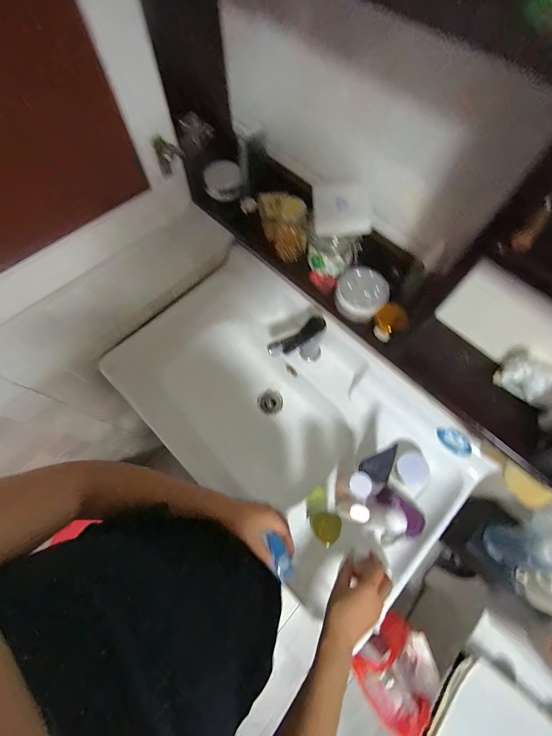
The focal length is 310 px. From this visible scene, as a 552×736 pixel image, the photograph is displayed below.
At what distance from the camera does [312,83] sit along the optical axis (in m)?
0.432

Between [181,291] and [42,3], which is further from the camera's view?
[181,291]

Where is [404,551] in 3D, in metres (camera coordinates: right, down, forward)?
(0.252, 0.360, 0.609)

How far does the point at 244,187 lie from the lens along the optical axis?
52.7 cm

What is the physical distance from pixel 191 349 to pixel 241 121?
1.671 ft

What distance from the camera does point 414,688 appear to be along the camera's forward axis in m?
0.860

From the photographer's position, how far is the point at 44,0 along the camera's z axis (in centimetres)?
25.5

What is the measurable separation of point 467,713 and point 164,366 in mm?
1637

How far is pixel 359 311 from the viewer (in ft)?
1.516

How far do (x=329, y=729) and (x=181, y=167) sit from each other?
814 millimetres

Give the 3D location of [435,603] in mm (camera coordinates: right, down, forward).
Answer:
(571, 844, 1112)

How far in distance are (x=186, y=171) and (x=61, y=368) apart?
486mm

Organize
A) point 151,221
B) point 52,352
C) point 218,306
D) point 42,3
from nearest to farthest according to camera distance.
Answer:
point 42,3 < point 151,221 < point 52,352 < point 218,306

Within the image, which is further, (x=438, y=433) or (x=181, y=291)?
(x=181, y=291)

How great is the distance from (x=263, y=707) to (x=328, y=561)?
23.6 cm

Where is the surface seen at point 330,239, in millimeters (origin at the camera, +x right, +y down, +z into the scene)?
(77, -182, 441)

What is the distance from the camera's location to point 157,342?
800mm

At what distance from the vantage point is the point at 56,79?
12.53 inches

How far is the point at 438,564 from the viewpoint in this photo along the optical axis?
118.3 centimetres

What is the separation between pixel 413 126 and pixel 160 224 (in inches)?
17.21

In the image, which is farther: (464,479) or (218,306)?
(218,306)

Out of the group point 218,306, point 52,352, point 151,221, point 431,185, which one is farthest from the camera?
point 218,306

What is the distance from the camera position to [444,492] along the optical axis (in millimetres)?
647
